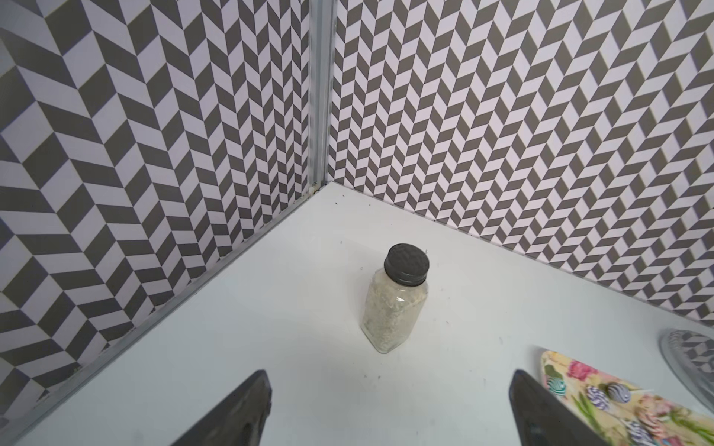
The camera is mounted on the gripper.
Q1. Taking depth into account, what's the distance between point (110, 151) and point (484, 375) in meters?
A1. 0.446 meters

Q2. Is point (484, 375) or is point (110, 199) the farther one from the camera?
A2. point (484, 375)

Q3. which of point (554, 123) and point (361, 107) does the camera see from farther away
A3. point (361, 107)

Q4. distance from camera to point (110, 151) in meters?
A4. 0.223 meters

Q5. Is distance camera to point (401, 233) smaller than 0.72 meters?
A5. yes

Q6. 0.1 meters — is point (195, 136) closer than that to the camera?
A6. no

